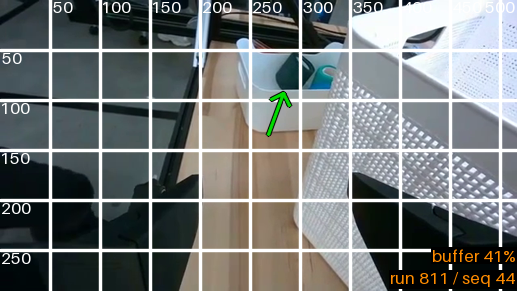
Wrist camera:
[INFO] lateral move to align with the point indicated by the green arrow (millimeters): right by 24
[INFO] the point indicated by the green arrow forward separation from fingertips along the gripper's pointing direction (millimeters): 241
